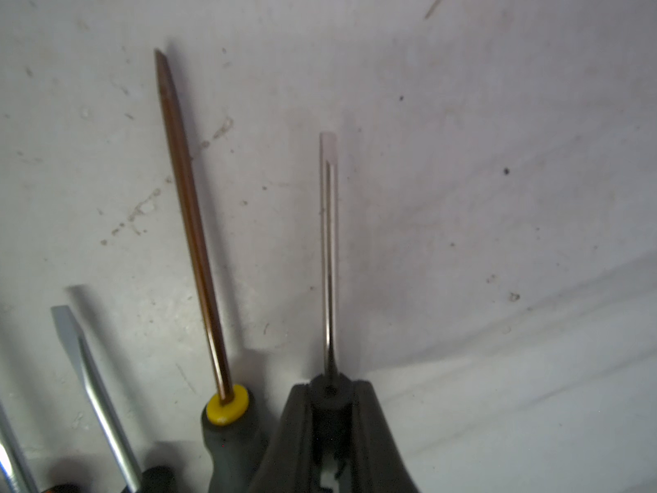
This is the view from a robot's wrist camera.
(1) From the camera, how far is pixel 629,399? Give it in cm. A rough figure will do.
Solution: roughly 12 cm
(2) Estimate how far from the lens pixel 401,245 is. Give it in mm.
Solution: roughly 90 mm
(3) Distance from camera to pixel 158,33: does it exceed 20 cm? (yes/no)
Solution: no
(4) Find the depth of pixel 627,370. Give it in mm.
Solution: roughly 111 mm
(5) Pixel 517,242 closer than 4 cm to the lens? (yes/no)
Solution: no
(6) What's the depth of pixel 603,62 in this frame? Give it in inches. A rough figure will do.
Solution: roughly 3 in
